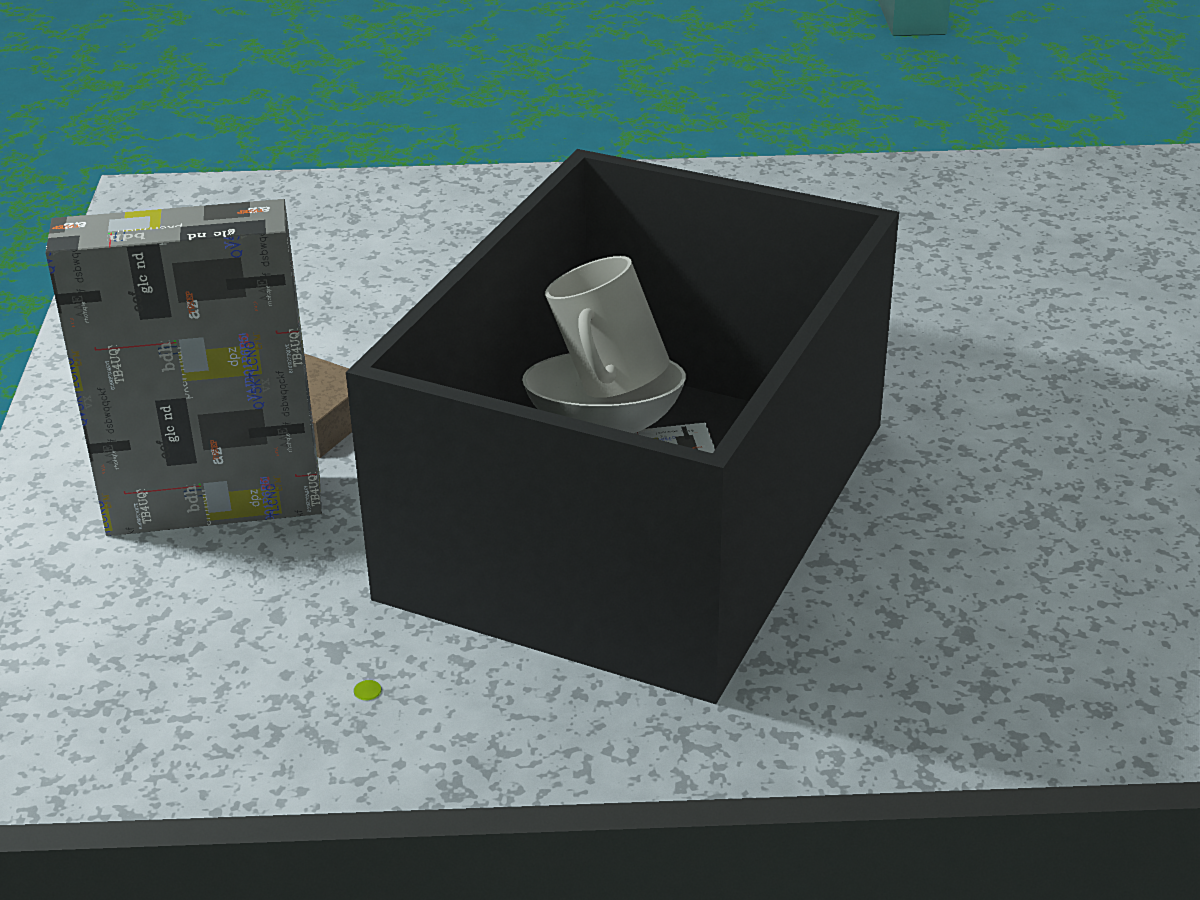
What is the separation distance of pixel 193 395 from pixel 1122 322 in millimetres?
908

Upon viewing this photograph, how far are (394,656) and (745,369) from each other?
45.6cm

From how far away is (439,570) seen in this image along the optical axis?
144.8cm

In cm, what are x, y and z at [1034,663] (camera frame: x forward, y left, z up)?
(143.0, -33.4, -16.4)

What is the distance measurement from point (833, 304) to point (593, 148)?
7.207ft

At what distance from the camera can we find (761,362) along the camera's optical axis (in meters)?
1.693

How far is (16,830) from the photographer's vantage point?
1.031 meters

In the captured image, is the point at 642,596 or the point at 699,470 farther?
the point at 642,596

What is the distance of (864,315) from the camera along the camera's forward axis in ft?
5.045

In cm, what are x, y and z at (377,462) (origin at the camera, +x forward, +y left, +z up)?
(141.2, 16.9, -0.9)

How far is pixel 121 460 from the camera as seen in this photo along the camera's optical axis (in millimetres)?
1534

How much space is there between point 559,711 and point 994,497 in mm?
452

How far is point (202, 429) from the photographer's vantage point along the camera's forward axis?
152.8 cm

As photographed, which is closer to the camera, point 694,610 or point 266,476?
point 694,610

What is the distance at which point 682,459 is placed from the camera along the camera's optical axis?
4.204ft

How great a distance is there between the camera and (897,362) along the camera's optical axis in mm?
1779

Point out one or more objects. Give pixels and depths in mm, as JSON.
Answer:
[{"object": "box", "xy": [187, 364], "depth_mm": 1491}]

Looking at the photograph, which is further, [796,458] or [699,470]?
[796,458]
